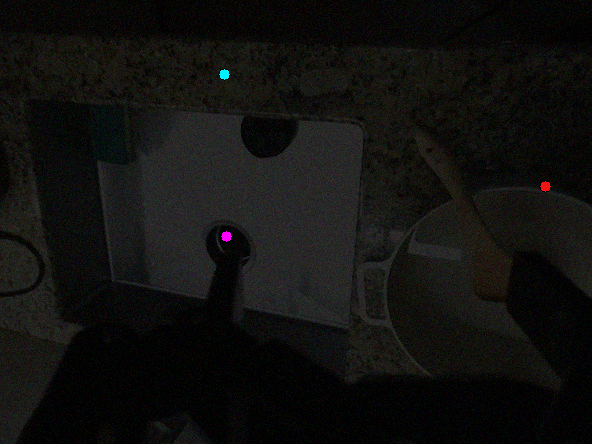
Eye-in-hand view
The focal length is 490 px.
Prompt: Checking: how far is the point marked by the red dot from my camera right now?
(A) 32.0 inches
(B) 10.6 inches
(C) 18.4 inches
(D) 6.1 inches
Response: C

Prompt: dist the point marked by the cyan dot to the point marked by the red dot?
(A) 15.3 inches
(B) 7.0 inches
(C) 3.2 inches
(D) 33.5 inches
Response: A

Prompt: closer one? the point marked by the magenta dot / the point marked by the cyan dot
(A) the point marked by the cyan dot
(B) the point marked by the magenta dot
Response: A

